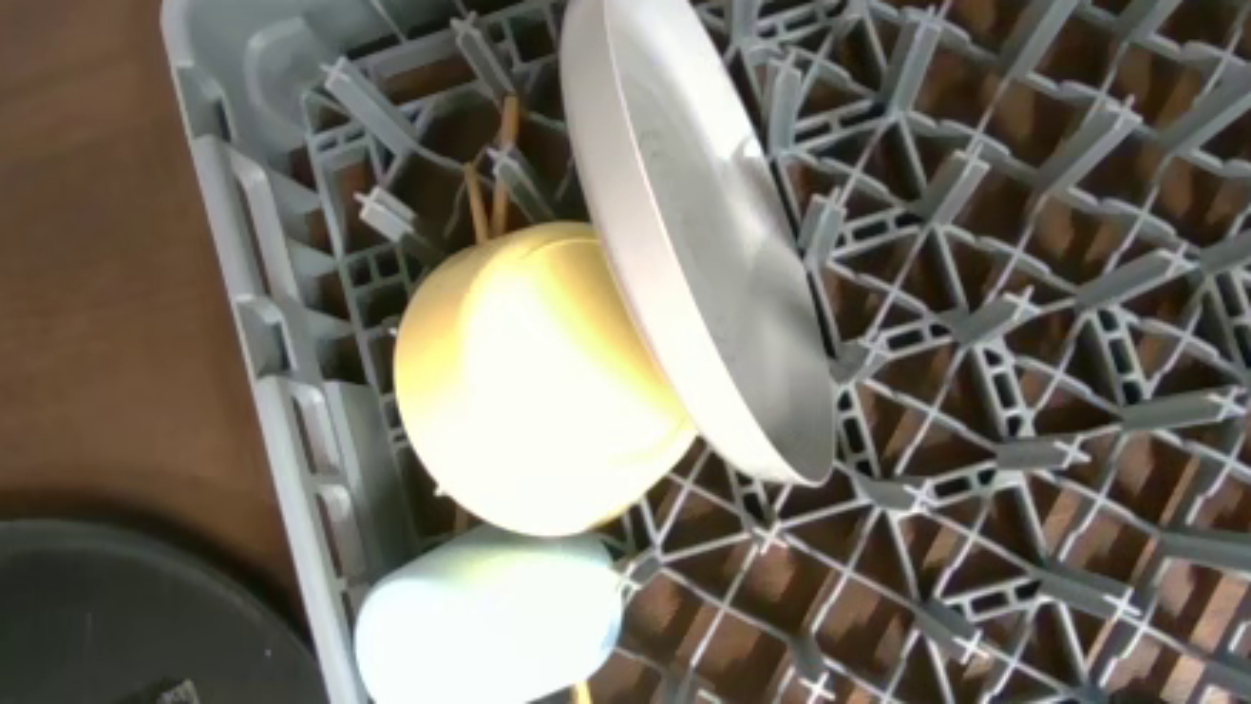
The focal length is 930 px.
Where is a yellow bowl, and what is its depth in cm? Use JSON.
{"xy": [542, 411], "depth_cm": 31.5}
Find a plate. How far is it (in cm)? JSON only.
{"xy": [642, 172], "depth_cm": 22.6}
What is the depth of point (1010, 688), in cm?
38.2
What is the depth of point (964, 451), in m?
0.393
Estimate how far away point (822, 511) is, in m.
0.391
